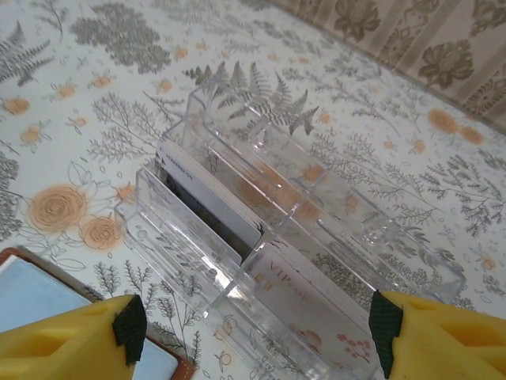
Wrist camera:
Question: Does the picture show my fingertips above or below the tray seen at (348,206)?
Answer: The fingertips appear below the tray seen at (348,206) in the picture.

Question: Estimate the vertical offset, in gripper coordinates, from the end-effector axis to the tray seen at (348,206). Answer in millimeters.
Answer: The TCP, moving up or down in the tool frame to center on the tray seen at (348,206), needs to go 70 millimeters down.

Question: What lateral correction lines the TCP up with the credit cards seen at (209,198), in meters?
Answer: 0.029 meters left to line up with the credit cards seen at (209,198).

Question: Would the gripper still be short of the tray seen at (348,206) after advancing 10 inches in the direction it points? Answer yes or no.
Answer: no

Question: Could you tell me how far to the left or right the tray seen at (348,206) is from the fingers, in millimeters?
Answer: Approximately 91 millimeters right.

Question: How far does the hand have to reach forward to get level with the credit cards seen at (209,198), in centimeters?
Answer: 10.7 centimeters or so.

